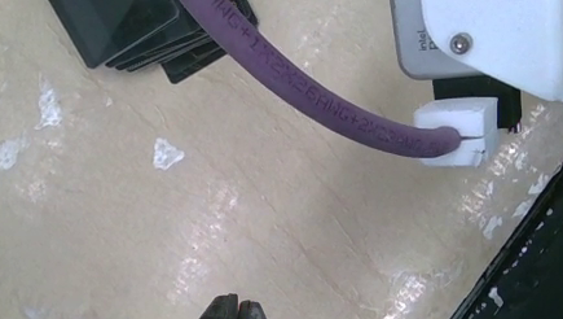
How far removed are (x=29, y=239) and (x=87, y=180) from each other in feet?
0.161

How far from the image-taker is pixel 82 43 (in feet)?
0.925

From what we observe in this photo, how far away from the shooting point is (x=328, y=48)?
297mm

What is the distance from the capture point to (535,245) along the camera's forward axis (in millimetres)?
291

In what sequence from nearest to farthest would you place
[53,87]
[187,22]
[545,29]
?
[545,29]
[187,22]
[53,87]

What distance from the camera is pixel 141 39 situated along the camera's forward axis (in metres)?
0.282

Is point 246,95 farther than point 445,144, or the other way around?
point 246,95

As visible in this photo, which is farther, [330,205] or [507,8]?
[330,205]

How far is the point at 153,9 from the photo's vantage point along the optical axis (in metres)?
0.281

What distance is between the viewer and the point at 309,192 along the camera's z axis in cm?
30.0

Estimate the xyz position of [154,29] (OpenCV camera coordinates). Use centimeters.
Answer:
(-6.3, -6.4, 28.1)

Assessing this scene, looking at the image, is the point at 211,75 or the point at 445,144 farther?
the point at 211,75

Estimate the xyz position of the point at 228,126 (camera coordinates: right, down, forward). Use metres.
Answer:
(-0.029, -0.017, 0.301)

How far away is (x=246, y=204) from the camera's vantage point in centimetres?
30.2

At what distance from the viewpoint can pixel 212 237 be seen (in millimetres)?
304

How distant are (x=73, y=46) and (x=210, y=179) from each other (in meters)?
0.103

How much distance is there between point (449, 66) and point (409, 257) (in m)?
0.162

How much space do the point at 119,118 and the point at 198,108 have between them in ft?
0.144

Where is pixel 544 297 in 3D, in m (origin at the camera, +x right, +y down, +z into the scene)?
(0.139, 0.073, 0.291)

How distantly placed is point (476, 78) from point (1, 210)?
0.874 feet

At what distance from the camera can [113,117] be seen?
304 millimetres

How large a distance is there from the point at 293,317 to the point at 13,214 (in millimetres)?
168

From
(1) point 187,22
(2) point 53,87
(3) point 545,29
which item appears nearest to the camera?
(3) point 545,29
